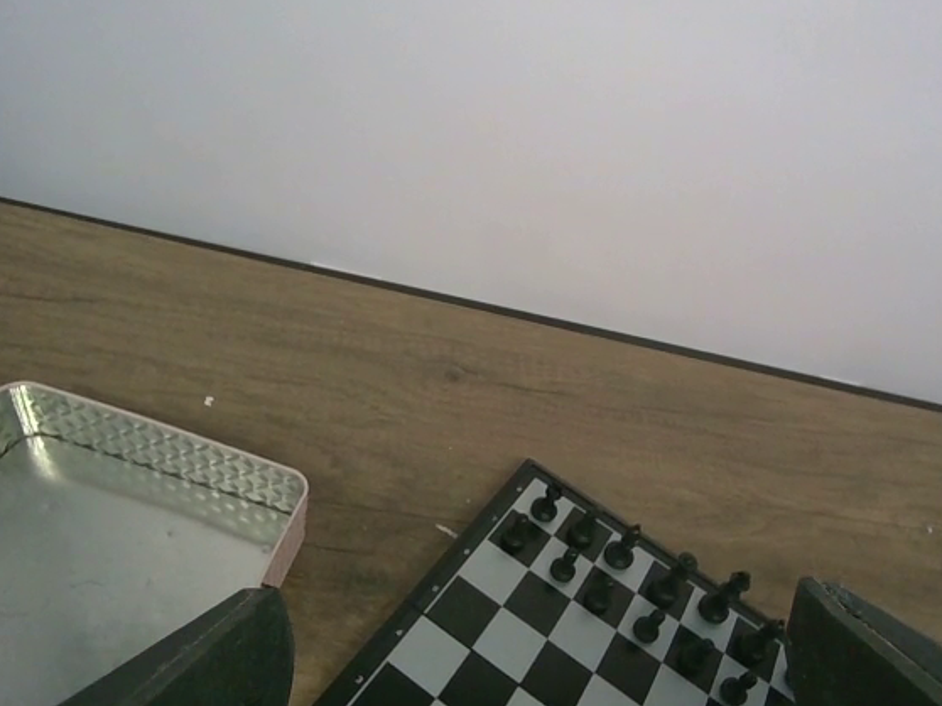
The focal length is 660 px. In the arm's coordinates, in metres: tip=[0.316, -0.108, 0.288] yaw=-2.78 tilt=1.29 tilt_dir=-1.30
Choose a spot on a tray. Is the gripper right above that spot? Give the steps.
Tray: pixel (130, 521)
Spot straight below the gripper: below the image
Gap right in the image ≈ -0.154 m
Gap up in the image ≈ 0.174 m
Image right, in the arm's axes = (cos(yaw), sin(yaw)) = (cos(-2.78), sin(-2.78)) = (-0.935, -0.354)
Image up, in the arm's axes = (-sin(yaw), cos(yaw)) = (0.354, -0.935)
Move = gap right · image right + gap up · image up = -0.154 · (-0.935, -0.354) + 0.174 · (0.354, -0.935) = (0.206, -0.108) m
New position = tip + move = (0.316, -0.108) + (0.206, -0.108) = (0.522, -0.216) m
Distance to move = √(0.206² + (-0.108)²) = 0.233 m
Lined up (within 0.02 m)? 0.233 ≥ 0.02, so no
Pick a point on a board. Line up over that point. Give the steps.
Board: pixel (493, 681)
Spot straight below the gripper: below the image
Gap right in the image ≈ 0.055 m
Gap up in the image ≈ 0.109 m
Image right, in the arm's axes = (cos(yaw), sin(yaw)) = (cos(-2.78), sin(-2.78)) = (-0.935, -0.354)
Image up, in the arm's axes = (-sin(yaw), cos(yaw)) = (0.354, -0.935)
Move = gap right · image right + gap up · image up = 0.055 · (-0.935, -0.354) + 0.109 · (0.354, -0.935) = (-0.013, -0.121) m
New position = tip + move = (0.316, -0.108) + (-0.013, -0.121) = (0.303, -0.229) m
Distance to move = √((-0.013)² + (-0.121)²) = 0.122 m
Lined up to begin with (within 0.02 m)? 0.122 ≥ 0.02, so no
